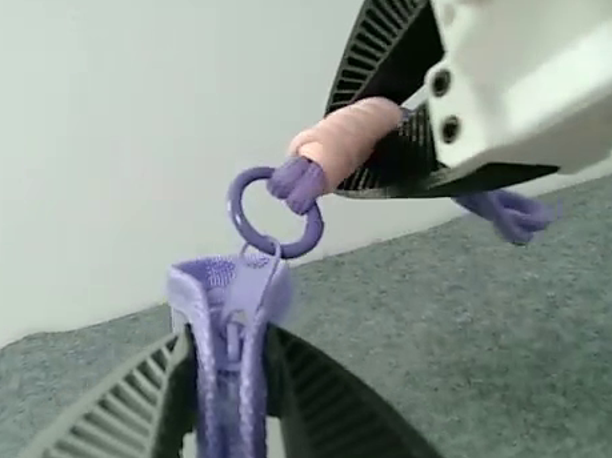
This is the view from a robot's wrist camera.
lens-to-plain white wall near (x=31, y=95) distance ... 43.2 cm
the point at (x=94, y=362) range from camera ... 46.9 cm
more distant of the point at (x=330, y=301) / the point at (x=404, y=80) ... The point at (x=330, y=301)
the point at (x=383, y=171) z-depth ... 16.7 cm
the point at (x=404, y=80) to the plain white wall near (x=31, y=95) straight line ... 35.0 cm
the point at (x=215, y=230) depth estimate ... 52.4 cm
